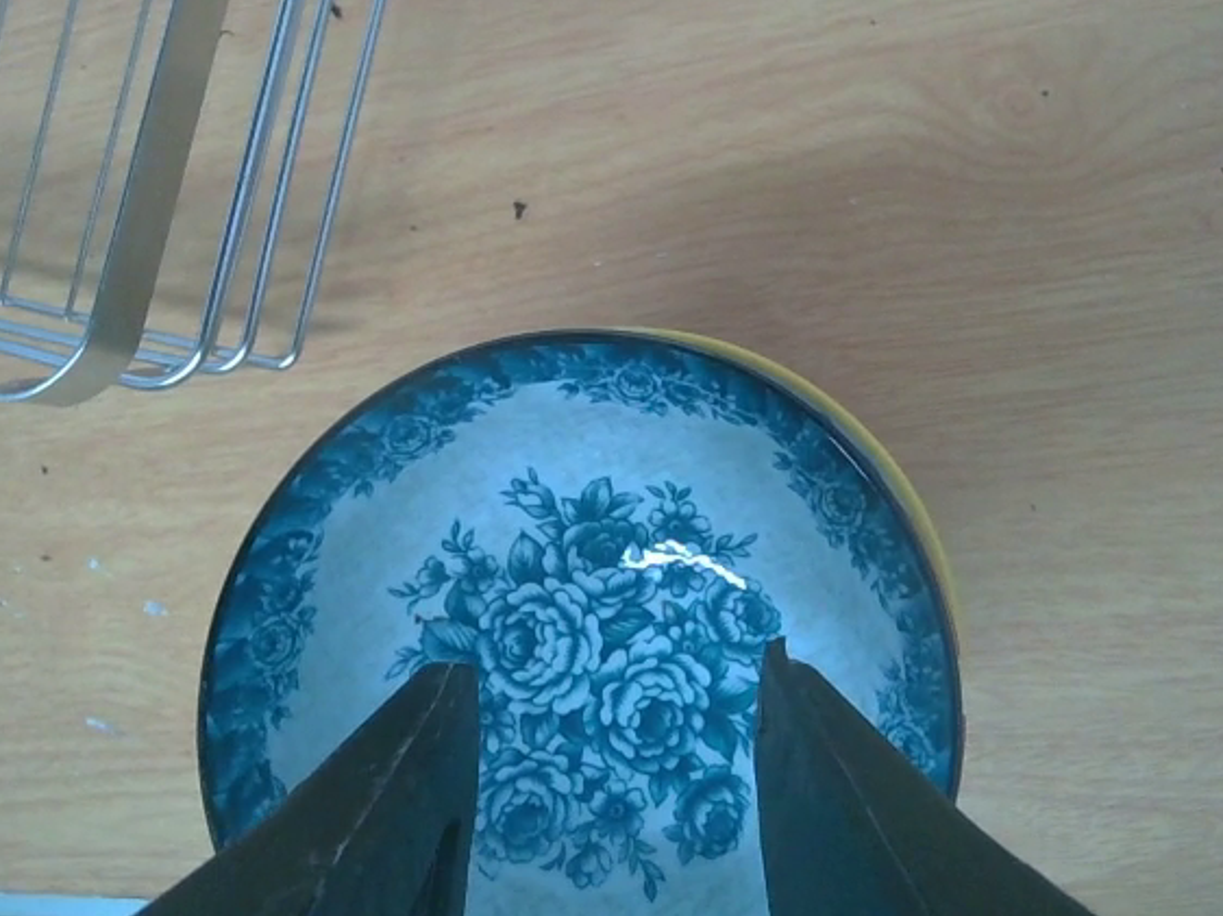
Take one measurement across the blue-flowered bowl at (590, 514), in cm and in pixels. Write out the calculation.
Actual span ≈ 11.8 cm
Edges: (212, 632), (952, 632)
Span in pixels = 952 - 212 = 740 px
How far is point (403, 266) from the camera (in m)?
0.278
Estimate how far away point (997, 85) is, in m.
0.238
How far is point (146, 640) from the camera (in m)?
0.292
